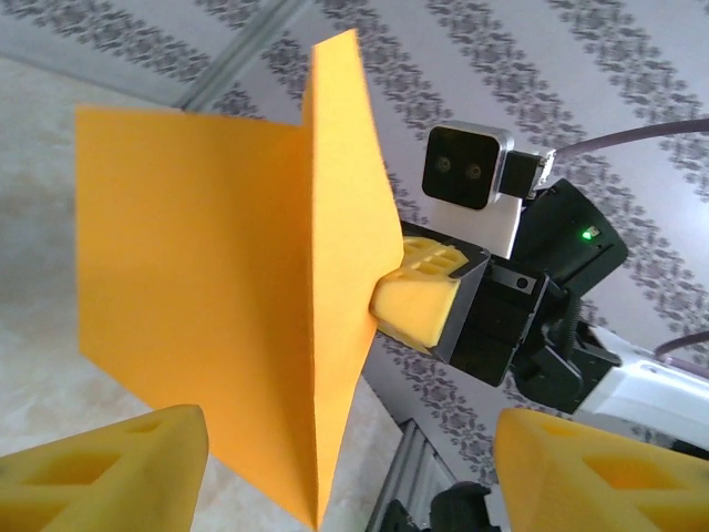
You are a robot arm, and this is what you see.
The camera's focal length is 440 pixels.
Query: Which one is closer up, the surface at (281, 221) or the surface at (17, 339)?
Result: surface at (281, 221)
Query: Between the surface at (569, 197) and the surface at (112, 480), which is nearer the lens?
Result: surface at (112, 480)
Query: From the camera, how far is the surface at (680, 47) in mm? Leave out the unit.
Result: 608
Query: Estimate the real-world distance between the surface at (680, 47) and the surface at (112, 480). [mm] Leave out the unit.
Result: 818
